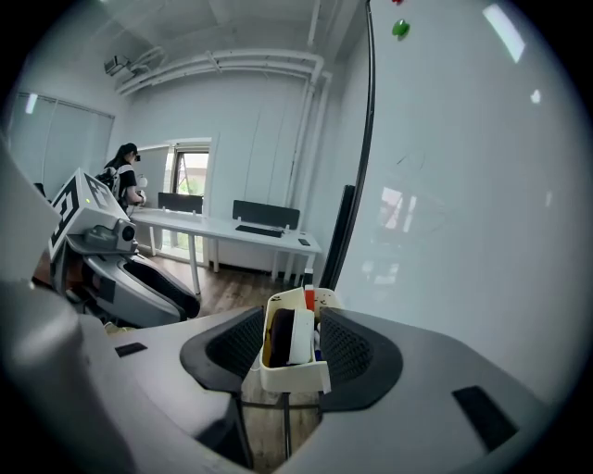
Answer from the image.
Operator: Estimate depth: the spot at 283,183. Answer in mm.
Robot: 1675 mm
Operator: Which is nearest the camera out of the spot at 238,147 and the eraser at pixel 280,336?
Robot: the eraser at pixel 280,336
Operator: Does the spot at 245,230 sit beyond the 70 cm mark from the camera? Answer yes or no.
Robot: yes
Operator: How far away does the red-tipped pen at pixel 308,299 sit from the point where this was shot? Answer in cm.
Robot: 19.3 cm
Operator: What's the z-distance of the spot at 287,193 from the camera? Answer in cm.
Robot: 170.0 cm
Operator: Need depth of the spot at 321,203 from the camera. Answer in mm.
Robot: 1739 mm
